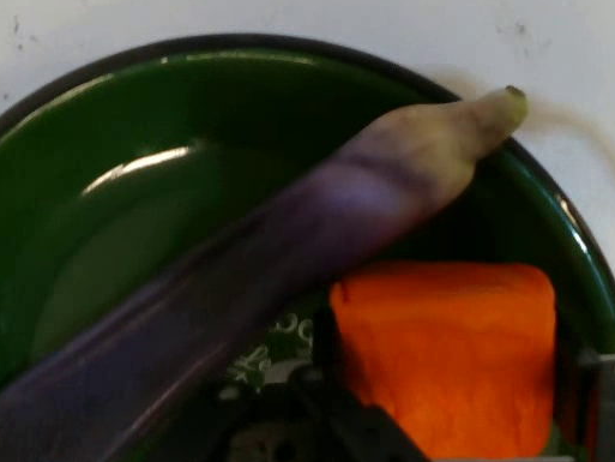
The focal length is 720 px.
Is the gap between the camera and the green plate near (38, 231) smaller than 40 centimetres? Yes
Give me the range from the camera to the orange block near (448, 349). I need it in centimetres. Digits only. 16.1
Can you tell me whether the point at (56, 11) or the point at (277, 292) is closer to the camera? point at (277, 292)
How far is it from the green plate near (38, 231) over to the orange block near (448, 349)? I need it in centimetres. Digits only. 13.6
What is the distance between the camera and the long purple eggplant near (279, 253)? I need it in centimetres. Digits only. 18.4
Is the point at (429, 18) more in the foreground than the point at (41, 402)? No
i need the depth for the point at (162, 108)
I need it in centimetres. Digits only. 21.6
